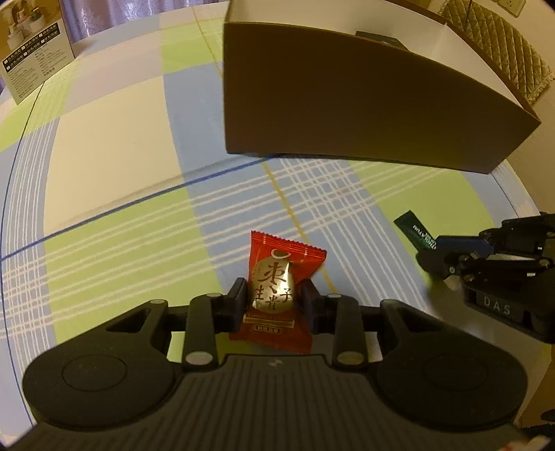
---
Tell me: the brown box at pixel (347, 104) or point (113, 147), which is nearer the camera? The brown box at pixel (347, 104)
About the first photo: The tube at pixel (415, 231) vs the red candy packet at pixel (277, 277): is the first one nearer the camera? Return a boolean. False
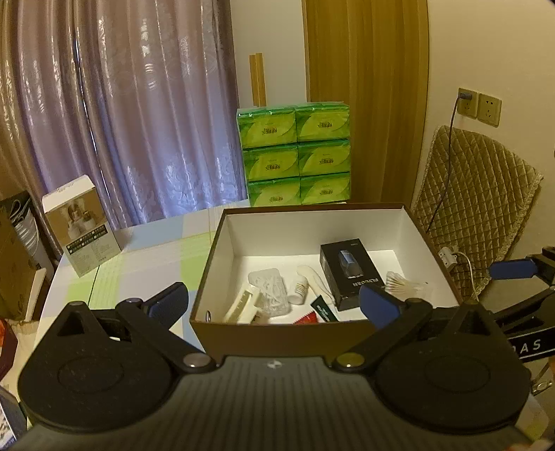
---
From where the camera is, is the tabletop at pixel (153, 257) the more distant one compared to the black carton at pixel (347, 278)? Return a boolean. True
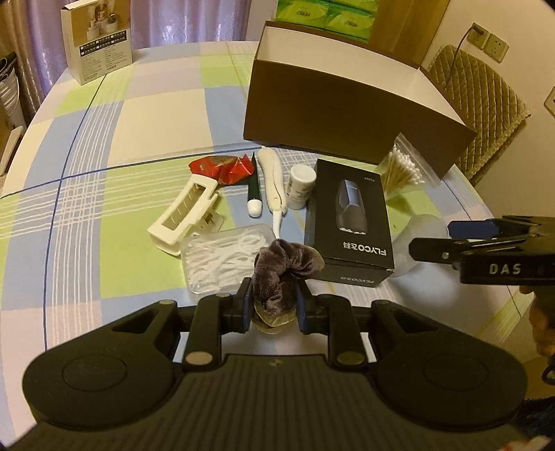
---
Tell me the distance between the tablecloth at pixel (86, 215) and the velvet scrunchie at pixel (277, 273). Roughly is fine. About 24 centimeters
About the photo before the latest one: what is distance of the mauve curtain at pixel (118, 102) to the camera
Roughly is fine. About 106 centimeters
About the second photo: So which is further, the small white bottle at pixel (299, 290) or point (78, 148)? Point (78, 148)
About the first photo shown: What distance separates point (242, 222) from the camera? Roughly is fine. About 19 centimeters
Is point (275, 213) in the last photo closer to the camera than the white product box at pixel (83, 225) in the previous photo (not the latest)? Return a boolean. True
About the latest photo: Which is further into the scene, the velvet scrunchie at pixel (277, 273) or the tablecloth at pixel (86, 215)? The tablecloth
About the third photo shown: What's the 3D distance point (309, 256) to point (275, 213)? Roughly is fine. About 13 centimeters
